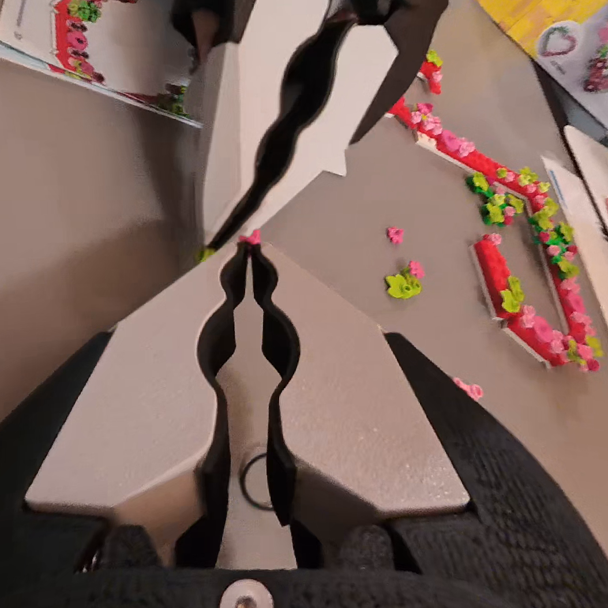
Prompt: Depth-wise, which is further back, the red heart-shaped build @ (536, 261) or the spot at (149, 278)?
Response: the red heart-shaped build @ (536, 261)

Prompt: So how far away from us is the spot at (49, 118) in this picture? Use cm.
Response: 16.2cm

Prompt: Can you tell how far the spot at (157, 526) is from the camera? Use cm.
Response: 6.8cm

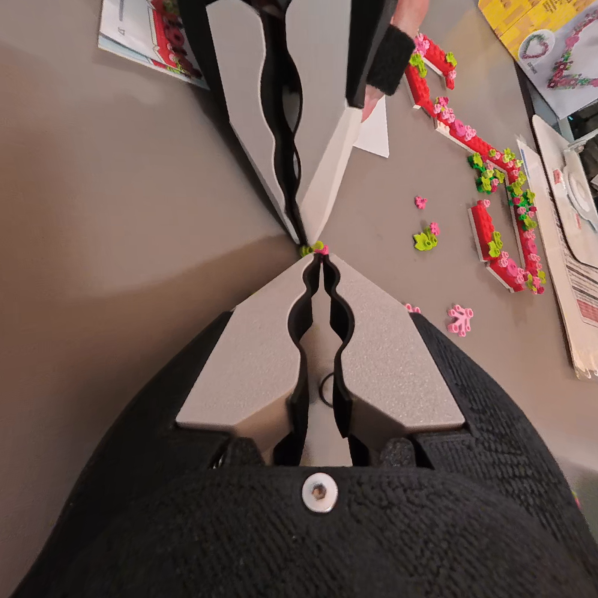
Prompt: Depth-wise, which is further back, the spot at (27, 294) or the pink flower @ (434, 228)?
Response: the pink flower @ (434, 228)

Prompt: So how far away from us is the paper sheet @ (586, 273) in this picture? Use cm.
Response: 36.0cm

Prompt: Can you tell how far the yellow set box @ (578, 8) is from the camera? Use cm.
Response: 34.7cm

